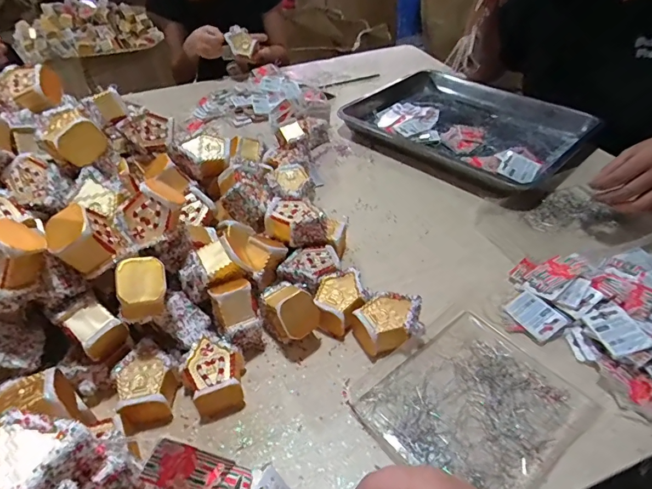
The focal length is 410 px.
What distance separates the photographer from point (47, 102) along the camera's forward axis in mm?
557

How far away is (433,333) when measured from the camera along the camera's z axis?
51.2 centimetres

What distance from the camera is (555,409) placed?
17.35 inches

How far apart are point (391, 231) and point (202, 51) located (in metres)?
0.773

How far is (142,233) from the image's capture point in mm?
463

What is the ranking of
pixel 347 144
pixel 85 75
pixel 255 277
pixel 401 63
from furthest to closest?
pixel 85 75, pixel 401 63, pixel 347 144, pixel 255 277

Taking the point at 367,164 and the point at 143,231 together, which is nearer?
the point at 143,231

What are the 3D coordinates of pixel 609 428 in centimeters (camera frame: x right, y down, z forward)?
(29.1, 19.0, 43.0)

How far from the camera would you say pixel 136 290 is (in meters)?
0.405

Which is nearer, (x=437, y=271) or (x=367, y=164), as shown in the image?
(x=437, y=271)

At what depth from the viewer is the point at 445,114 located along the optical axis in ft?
3.098

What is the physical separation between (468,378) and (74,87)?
71.28 inches

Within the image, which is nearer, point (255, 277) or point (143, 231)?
point (143, 231)

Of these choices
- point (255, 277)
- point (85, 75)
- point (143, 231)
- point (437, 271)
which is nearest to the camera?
point (143, 231)

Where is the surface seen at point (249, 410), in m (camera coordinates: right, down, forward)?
(-0.084, 0.182, 0.446)

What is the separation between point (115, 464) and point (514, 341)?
43.5 centimetres

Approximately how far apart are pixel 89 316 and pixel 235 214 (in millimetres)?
238

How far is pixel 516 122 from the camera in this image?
0.873 metres

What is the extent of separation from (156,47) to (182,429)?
177.2 centimetres

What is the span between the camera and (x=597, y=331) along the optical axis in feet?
1.586

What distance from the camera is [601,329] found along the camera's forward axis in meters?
0.481

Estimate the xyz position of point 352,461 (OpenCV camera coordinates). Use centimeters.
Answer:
(2.6, 21.6, 40.7)

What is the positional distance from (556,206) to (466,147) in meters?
0.211
